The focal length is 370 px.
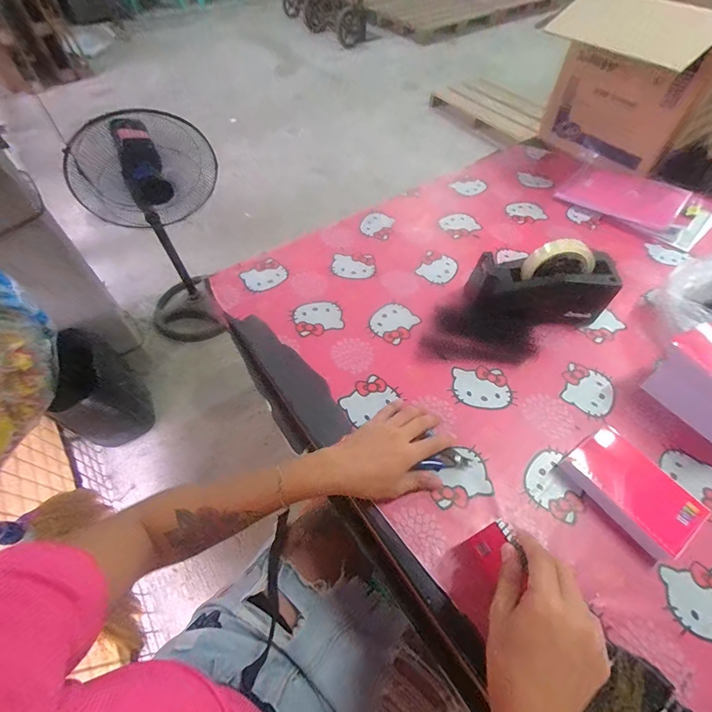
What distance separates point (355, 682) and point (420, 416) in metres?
0.347

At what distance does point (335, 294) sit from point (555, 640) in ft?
1.740

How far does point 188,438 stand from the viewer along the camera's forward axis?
1.506 m

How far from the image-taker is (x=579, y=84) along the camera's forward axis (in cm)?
88.2

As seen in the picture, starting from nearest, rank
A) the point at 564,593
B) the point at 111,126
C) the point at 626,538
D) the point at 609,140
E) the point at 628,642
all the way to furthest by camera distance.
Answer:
the point at 564,593
the point at 628,642
the point at 626,538
the point at 609,140
the point at 111,126

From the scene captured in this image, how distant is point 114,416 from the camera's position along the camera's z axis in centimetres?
130.2

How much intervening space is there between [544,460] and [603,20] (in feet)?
3.141

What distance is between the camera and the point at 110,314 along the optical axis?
150.0 centimetres

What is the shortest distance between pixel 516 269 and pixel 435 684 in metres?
0.607

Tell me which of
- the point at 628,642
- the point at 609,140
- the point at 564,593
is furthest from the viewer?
the point at 609,140

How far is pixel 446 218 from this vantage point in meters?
0.792

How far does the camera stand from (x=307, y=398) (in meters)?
0.533

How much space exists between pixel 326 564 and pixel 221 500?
0.250 metres

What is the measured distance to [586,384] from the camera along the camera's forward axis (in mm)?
548

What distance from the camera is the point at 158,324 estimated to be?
6.000 ft

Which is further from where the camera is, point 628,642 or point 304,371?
point 304,371

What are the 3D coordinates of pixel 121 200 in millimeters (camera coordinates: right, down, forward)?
(-803, -534, 1263)

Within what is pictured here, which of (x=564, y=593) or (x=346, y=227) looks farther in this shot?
(x=346, y=227)

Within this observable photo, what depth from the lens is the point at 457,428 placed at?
0.506 m

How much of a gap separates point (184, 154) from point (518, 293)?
48.80 inches

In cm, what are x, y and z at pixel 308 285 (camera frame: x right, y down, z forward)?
(-8.6, -12.7, 66.4)

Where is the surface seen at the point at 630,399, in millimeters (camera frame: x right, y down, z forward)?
(400, 64, 536)

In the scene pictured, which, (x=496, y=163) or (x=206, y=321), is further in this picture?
(x=206, y=321)
